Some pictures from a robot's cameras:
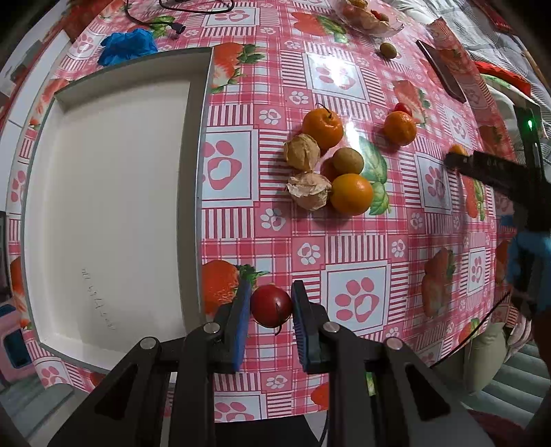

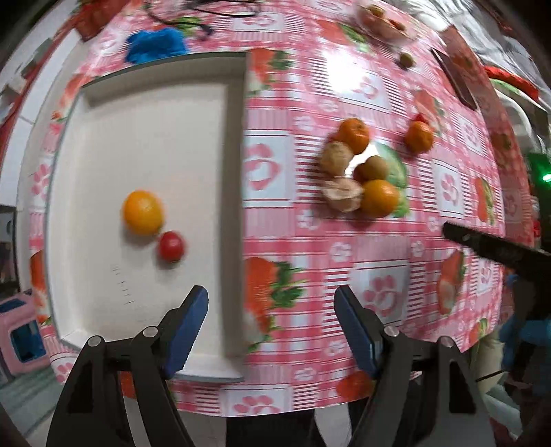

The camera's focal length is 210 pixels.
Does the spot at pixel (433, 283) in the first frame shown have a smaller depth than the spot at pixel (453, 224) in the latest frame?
Nope.
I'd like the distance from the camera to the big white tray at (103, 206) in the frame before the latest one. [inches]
5.7
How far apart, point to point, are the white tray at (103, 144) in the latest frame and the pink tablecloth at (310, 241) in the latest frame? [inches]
9.3
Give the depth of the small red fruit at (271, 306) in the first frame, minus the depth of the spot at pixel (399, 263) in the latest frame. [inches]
-3.4
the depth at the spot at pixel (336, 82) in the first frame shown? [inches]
7.2
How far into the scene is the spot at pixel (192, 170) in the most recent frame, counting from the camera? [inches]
6.6
